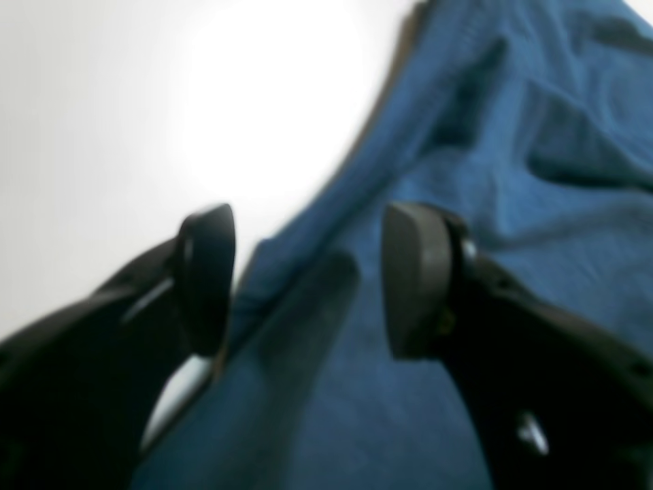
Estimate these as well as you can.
The z-distance from the camera to the spot at pixel (377,414) is 6.6 inches.
Along the camera's viewing axis, the spot at pixel (115,256) is 5.0 inches out.
The depth at the spot at pixel (386,98) is 7.0 inches.
The estimated distance from the spot at pixel (270,211) to the spot at pixel (400,31) is 4.4 inches.
Along the camera's viewing axis, the spot at pixel (270,211) is 5.9 inches out.
